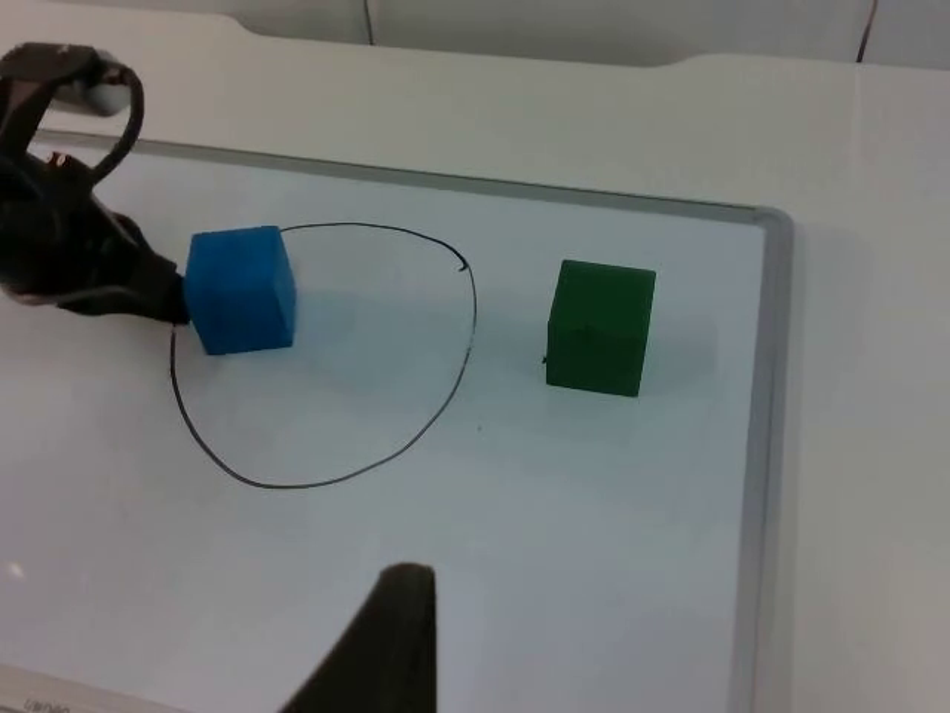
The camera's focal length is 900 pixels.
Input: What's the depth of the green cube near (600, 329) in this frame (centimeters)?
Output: 44.5 centimeters.
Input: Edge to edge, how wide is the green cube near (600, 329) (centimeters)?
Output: 4.9 centimeters.
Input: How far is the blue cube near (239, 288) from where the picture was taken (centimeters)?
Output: 47.6 centimeters.
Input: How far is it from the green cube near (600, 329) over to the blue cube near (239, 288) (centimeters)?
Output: 18.9 centimeters.
